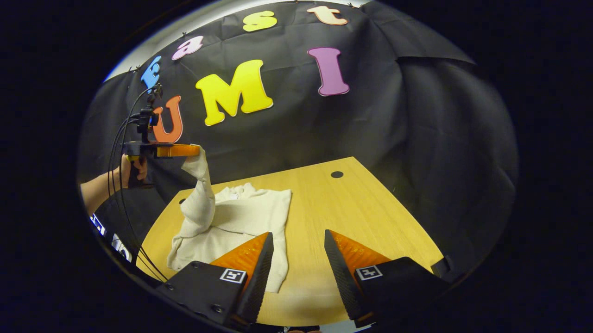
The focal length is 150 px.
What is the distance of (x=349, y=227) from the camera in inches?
14.12

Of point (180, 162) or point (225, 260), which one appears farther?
point (180, 162)

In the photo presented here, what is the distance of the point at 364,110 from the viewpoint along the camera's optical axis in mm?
638

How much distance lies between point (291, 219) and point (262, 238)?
32.3 cm

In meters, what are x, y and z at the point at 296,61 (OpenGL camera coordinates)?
(-0.006, 0.564, -0.508)

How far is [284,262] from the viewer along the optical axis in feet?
0.942

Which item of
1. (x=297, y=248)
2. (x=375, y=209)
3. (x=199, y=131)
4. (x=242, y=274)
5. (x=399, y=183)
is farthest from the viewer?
(x=399, y=183)

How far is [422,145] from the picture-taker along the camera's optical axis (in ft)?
1.785

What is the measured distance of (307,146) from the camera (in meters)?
0.732

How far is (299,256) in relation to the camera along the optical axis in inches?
11.91

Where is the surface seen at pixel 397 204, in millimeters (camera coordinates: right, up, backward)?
(316, -124, -384)

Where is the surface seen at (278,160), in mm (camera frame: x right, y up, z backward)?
(-97, 55, -759)

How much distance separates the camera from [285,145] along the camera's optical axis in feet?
2.355

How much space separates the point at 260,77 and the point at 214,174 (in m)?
0.625

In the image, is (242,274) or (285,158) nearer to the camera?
(242,274)

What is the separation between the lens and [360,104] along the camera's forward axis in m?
0.621

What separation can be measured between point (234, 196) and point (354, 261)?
62.8 centimetres

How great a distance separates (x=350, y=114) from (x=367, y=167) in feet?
1.174

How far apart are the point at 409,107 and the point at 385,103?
14.8 cm

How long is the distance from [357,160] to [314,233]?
570 mm

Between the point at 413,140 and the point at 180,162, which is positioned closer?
the point at 413,140

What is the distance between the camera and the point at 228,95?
1.816 ft

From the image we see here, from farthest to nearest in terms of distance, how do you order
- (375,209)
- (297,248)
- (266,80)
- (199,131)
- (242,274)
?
(199,131) > (266,80) > (375,209) > (297,248) > (242,274)
